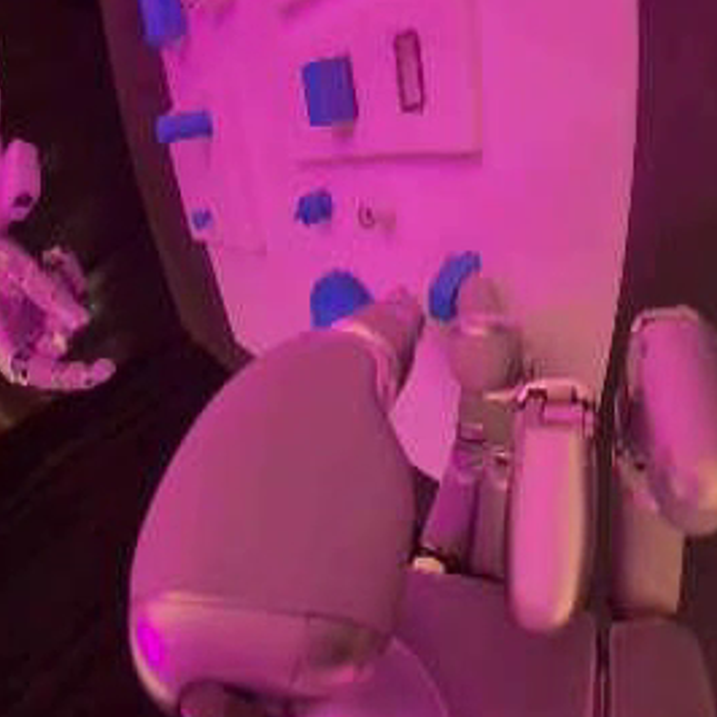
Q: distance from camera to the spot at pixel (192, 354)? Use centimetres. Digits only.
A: 116.2
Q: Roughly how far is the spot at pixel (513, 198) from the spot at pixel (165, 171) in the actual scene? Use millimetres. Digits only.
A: 422
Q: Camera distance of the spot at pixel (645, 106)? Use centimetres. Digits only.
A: 7.3
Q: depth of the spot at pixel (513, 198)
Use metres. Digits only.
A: 0.117
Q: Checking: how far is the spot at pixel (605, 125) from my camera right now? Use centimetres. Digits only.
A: 8.4
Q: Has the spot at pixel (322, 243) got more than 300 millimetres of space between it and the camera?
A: no
